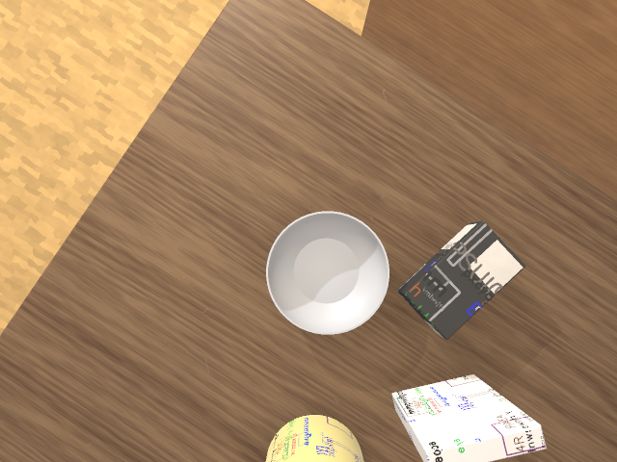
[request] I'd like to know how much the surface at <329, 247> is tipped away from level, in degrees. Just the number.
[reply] 0
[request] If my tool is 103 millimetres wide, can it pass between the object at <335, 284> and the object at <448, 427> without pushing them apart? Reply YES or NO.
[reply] NO
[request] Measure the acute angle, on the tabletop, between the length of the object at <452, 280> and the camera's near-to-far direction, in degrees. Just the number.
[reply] 46
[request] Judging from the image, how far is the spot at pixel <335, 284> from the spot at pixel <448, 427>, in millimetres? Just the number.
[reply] 125
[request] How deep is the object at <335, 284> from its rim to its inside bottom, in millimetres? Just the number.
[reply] 24
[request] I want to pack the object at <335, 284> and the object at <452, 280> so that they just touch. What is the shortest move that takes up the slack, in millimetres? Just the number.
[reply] 12
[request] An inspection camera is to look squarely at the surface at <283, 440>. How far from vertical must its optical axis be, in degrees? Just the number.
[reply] 90
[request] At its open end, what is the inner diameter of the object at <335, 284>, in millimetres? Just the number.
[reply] 87
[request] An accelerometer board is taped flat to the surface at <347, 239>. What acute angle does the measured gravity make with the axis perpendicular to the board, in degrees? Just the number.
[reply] 30
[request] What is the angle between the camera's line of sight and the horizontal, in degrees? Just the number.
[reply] 88
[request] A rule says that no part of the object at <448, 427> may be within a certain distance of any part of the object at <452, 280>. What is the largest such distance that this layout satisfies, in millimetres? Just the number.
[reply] 38
